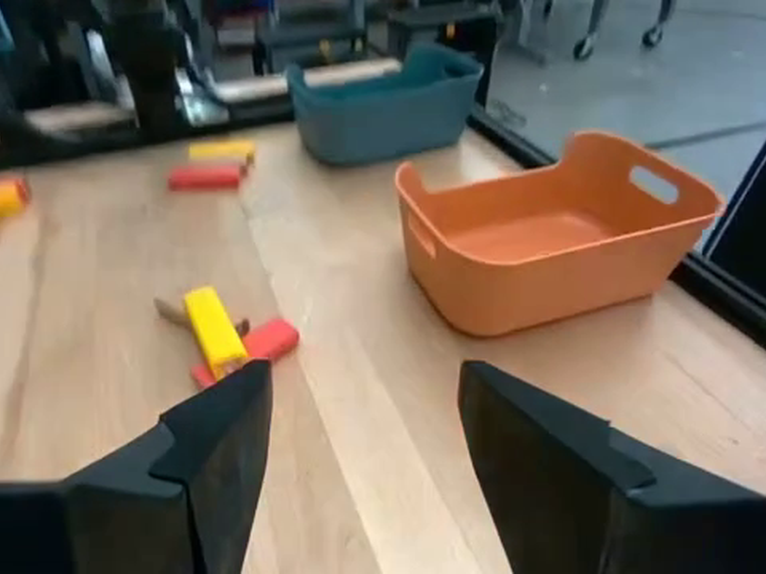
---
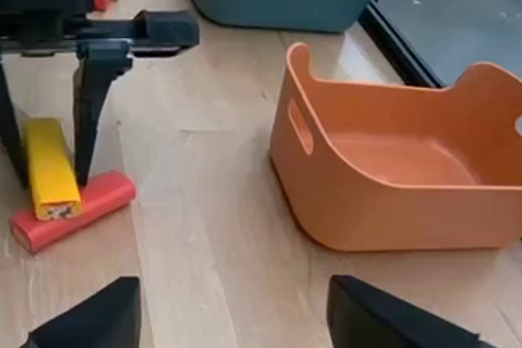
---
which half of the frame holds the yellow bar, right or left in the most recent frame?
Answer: left
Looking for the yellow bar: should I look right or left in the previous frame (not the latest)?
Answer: left
